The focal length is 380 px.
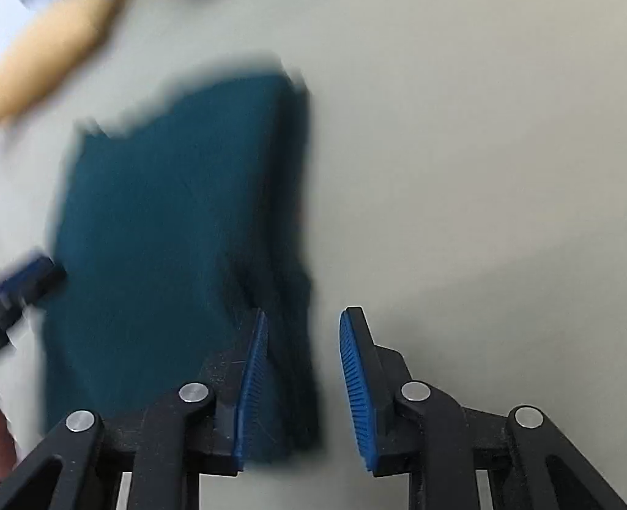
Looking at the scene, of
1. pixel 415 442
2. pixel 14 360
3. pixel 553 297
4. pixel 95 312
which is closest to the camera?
pixel 415 442

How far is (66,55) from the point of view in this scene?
0.435 metres

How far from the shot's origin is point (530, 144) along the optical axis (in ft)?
0.473

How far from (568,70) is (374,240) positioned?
0.446 feet

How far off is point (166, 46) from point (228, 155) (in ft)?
0.847

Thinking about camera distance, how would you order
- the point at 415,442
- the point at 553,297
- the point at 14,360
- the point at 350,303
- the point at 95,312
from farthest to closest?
the point at 14,360 > the point at 95,312 > the point at 350,303 > the point at 553,297 > the point at 415,442

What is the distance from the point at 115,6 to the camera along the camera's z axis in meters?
0.512

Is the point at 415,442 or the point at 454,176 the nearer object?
the point at 415,442

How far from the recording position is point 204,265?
0.582ft

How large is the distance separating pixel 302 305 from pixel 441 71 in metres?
0.140

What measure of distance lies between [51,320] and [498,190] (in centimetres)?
30.2

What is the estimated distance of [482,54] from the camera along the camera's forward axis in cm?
16.8

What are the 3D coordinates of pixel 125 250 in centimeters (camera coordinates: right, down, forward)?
(-11.4, -0.1, 21.1)

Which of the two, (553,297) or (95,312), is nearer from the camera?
(553,297)

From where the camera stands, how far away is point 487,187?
148mm

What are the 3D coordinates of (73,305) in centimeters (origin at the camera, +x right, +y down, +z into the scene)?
(-16.8, 3.9, 22.6)

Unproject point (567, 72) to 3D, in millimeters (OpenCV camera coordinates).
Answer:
(131, -88, 143)

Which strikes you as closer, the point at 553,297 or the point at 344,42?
the point at 553,297

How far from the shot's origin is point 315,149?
0.195m

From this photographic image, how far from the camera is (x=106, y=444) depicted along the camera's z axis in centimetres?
6.5

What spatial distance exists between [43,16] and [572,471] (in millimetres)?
832

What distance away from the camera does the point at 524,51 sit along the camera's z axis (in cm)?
15.7

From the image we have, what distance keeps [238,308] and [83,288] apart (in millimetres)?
136
